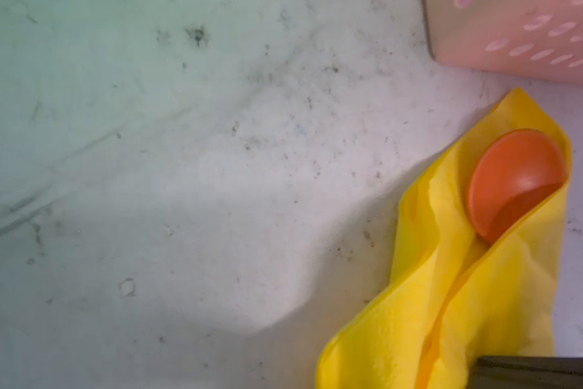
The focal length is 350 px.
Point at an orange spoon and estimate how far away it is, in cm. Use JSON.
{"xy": [521, 172], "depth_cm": 14.1}
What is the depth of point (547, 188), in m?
0.14
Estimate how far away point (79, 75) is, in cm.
9.1
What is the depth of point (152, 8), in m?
0.10
